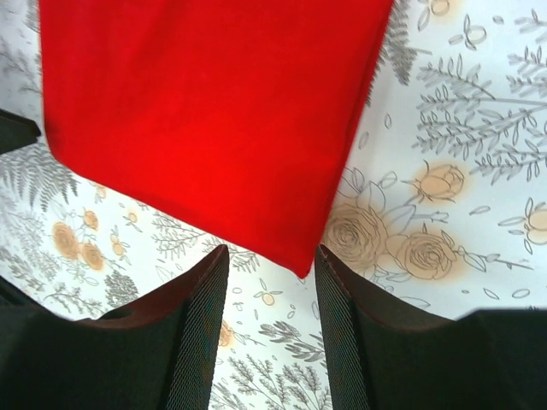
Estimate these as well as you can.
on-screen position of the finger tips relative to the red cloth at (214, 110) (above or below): below
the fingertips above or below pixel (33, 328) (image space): above
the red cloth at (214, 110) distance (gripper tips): 9.9 centimeters
